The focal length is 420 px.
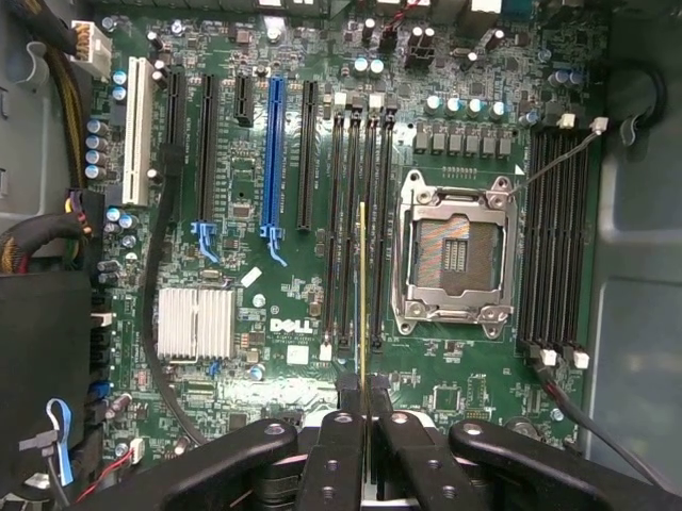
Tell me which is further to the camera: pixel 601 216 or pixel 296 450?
pixel 601 216

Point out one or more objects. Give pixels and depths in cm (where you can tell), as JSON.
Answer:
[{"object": "ram", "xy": [363, 298]}, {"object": "open processor socket", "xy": [456, 257], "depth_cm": 26.3}]

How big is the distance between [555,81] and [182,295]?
26.6 centimetres

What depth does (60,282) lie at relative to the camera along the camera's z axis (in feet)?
0.689

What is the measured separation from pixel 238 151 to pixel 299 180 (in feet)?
0.140

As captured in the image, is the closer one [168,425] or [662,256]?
[662,256]

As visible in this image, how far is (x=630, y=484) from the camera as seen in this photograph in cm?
8.0

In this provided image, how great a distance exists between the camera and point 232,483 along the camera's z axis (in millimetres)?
90

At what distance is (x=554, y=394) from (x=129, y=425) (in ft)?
0.854

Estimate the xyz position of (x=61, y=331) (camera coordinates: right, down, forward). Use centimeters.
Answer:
(-14.1, 3.6, 21.1)

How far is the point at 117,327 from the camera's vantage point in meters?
0.262

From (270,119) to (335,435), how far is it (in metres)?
0.205

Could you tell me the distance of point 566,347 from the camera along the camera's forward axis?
25.2 centimetres

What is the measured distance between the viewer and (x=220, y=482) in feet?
0.281

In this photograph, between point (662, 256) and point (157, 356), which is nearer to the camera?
point (662, 256)

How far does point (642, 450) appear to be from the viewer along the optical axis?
0.226 metres

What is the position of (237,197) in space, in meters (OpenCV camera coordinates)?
(-0.064, -0.039, 0.261)

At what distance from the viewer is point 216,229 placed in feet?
0.857
